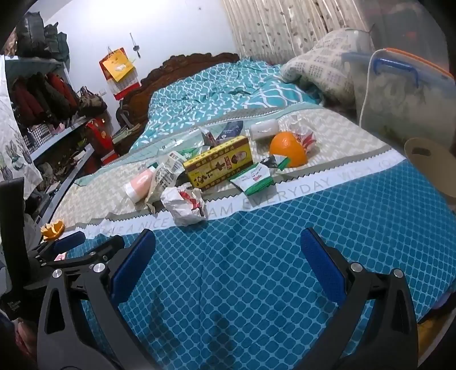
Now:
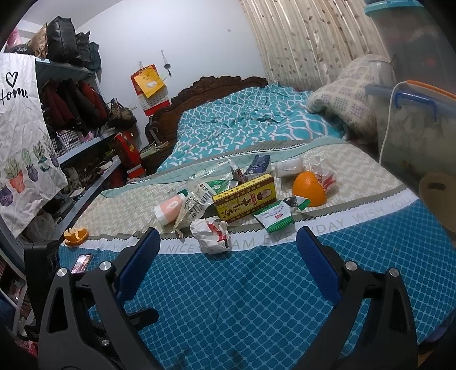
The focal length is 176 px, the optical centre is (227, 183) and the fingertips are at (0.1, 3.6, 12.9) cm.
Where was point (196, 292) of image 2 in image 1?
[174, 270]
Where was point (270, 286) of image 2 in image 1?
[255, 255]
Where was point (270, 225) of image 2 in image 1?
[248, 187]
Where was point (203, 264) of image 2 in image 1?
[179, 238]
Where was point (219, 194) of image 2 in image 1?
[190, 159]
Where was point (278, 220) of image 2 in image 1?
[256, 182]
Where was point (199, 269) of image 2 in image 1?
[175, 244]
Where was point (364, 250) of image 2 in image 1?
[356, 209]
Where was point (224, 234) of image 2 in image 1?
[198, 202]
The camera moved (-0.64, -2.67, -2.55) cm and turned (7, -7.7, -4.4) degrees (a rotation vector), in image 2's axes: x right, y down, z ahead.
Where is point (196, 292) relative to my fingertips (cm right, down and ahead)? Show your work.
Match in image 1: (174, 270)
Lens distortion: too large to triangulate
Estimated depth: about 21.4 cm
Right of the camera: about -4.4 cm
Down from the camera: about 15.7 cm
From the fingertips = (right, down, depth) - fingertips = (-4.4, 15.7, 21.4) - (0.1, 3.6, 12.9) = (-4.5, 12.1, 8.5) cm
Is that point where the fingertips would close? no
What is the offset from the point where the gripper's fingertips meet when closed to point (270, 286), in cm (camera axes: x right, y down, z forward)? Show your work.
Match in image 1: (255, 255)
Lens distortion: too large to triangulate
Estimated depth: about 19.3 cm
Right of the camera: about 5.5 cm
Down from the camera: about 13.2 cm
From the fingertips = (right, down, depth) - fingertips = (5.5, 13.2, 19.3) - (0.1, 3.6, 12.9) = (5.4, 9.6, 6.4) cm
Is that point where the fingertips would close? no
